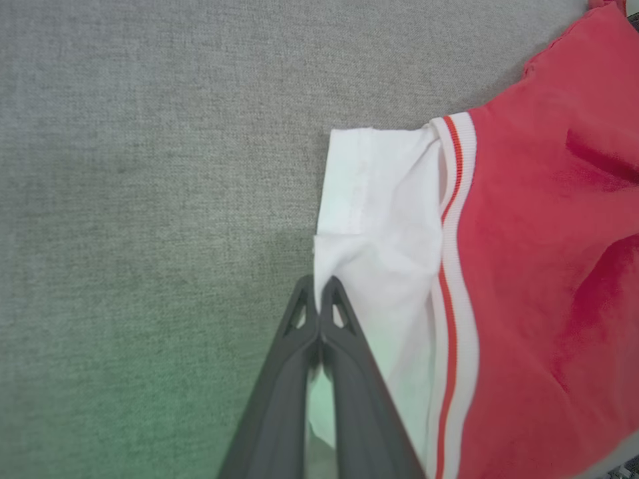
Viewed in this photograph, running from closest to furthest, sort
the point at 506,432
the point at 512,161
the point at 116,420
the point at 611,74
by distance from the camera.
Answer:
the point at 116,420, the point at 506,432, the point at 512,161, the point at 611,74

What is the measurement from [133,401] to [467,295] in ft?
0.433

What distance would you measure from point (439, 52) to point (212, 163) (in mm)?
141

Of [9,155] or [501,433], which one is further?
[501,433]

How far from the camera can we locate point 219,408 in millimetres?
111

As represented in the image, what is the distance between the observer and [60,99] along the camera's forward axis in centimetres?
11.7

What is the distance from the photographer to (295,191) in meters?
0.134

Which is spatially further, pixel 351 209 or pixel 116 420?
pixel 351 209

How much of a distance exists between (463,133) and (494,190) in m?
0.031

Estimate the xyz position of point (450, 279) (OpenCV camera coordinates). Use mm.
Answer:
(56, 17, 137)

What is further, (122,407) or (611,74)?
(611,74)

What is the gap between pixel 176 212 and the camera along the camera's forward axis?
4.68 inches

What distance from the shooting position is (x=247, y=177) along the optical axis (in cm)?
12.9

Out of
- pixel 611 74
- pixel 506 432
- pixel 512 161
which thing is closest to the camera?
pixel 506 432

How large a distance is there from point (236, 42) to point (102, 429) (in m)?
0.156

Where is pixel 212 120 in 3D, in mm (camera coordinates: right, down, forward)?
(-42, -47, 130)

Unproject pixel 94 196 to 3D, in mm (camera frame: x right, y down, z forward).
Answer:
(-77, -15, 112)

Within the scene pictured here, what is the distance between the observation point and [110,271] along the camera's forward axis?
4.28 inches

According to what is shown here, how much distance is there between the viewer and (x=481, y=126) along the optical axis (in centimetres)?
15.7

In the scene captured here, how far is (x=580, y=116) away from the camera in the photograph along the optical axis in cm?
17.1

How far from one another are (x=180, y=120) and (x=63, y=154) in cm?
4.1

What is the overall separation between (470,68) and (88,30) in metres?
0.184

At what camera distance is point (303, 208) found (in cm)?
13.3
